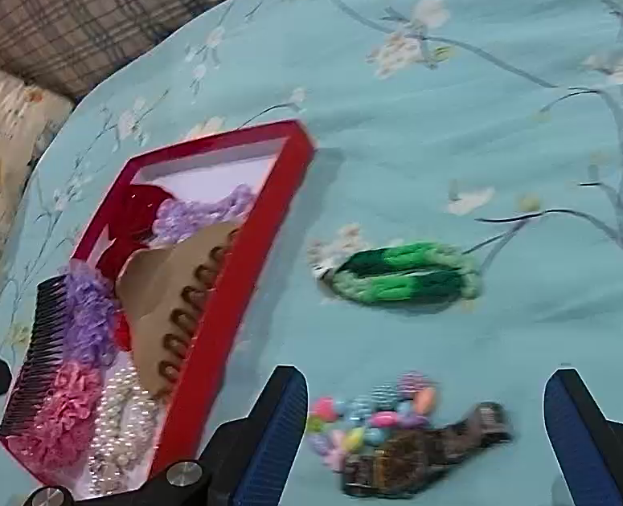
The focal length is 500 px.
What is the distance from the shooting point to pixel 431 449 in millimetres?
190

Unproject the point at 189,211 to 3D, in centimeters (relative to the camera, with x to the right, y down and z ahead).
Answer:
(-8.7, -2.8, 34.4)

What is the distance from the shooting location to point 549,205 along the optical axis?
224 mm

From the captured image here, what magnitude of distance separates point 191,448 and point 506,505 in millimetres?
165

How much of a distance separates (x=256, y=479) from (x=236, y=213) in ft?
0.891

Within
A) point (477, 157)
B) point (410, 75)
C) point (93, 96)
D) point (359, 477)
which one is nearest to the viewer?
point (359, 477)

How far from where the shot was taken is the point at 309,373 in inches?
9.92

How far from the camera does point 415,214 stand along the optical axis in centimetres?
28.0

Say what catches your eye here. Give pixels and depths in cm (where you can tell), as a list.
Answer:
- green bracelet (411, 274)
- red-rimmed box (250, 252): 29.8 cm
- coloured bead bracelet (370, 413)
- wristwatch (419, 453): 19.3 cm

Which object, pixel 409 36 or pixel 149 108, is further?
pixel 149 108

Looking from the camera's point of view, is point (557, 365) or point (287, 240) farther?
point (287, 240)

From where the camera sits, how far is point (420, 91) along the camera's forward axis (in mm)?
328

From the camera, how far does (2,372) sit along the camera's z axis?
198 mm

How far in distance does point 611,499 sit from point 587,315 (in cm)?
12.9

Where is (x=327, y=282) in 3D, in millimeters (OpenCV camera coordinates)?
(9, 16, 280)

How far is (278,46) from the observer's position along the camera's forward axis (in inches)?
16.76

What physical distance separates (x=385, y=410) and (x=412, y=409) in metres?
0.013

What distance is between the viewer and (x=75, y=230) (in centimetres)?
49.8
